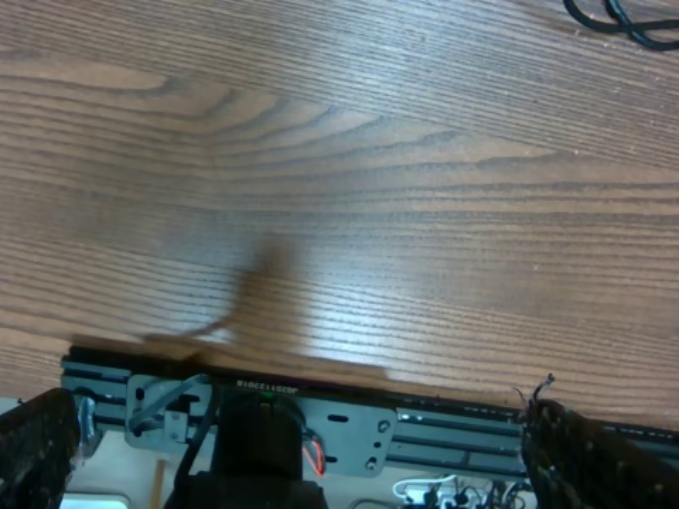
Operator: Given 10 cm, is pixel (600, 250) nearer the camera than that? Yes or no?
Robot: No.
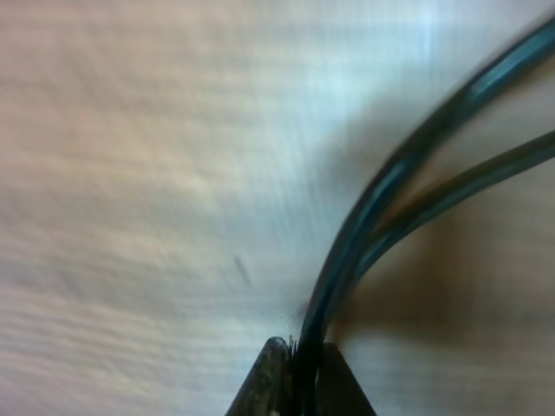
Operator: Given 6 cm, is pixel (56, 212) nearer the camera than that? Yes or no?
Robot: No.
